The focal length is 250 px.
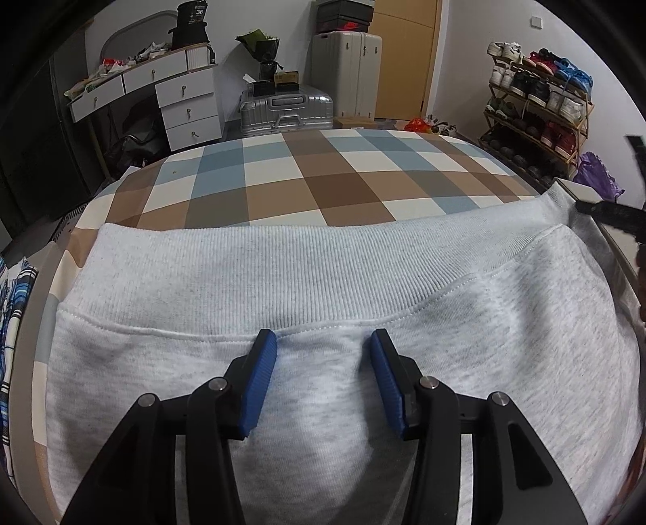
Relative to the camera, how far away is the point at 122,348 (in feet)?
0.310

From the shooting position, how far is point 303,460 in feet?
0.249

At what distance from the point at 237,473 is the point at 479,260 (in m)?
0.166

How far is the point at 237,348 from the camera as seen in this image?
4.19 inches

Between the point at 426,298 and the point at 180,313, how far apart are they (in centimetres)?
12.6

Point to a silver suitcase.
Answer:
(287, 109)

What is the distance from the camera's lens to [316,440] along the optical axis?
8.2 centimetres

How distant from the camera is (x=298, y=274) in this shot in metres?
0.129

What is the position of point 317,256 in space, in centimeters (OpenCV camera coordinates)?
(-0.4, -1.0, 13.5)

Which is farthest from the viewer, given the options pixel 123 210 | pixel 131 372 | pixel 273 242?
pixel 123 210

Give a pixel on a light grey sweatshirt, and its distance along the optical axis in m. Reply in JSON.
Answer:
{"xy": [363, 283], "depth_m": 0.126}

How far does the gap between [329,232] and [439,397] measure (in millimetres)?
107

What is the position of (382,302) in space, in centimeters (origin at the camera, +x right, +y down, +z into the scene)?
(2.9, 1.4, 12.0)

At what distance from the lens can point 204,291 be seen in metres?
0.120

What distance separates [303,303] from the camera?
0.120m

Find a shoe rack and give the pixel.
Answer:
[541,109]

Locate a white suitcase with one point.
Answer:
(347, 73)

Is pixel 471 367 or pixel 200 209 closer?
pixel 471 367

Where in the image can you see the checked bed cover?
[307, 178]

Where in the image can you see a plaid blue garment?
[12, 323]

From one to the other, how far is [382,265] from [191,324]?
0.104m

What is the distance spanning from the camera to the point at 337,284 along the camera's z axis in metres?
0.126

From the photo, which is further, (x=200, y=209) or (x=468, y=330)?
(x=200, y=209)
